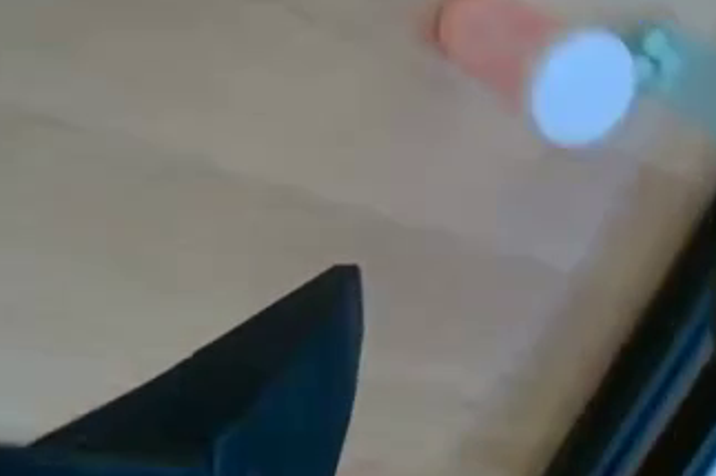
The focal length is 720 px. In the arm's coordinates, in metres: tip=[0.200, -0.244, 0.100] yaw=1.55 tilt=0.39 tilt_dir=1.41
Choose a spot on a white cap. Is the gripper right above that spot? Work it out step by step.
White cap: at (581, 78)
Going straight down, the gripper lands at: (346, 103)
Offset right in the picture ≈ 0.040 m
Offset up in the picture ≈ 0.019 m
Picture right, in the arm's axes = (cos(yaw), sin(yaw)) = (cos(1.55), sin(1.55)) = (0.021, 1.000)
Picture up, in the arm's axes = (-sin(yaw), cos(yaw)) = (-1.000, 0.021)
Move = offset right · picture right + offset up · picture up = 0.040 · (0.021, 1.000) + 0.019 · (-1.000, 0.021) = (-0.018, 0.040) m
Target = tip + move = (0.200, -0.244) + (-0.018, 0.040) = (0.182, -0.204) m
Length of the move = √((-0.018)² + 0.040²) = 0.044 m
Lined up (within 0.02 m)? 0.044 ≥ 0.02, so no
